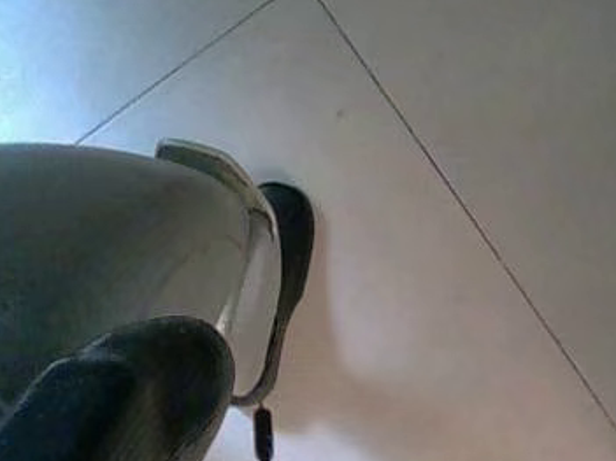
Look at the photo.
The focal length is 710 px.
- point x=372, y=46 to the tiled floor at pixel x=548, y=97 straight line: 15.0 cm
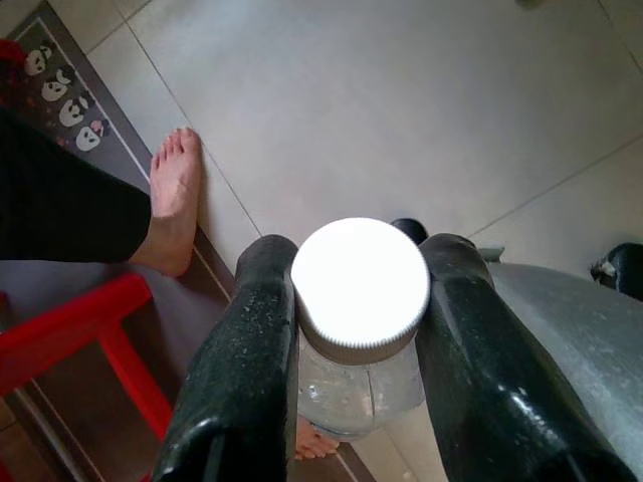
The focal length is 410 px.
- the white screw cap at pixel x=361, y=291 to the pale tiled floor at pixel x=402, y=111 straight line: 58.4 cm
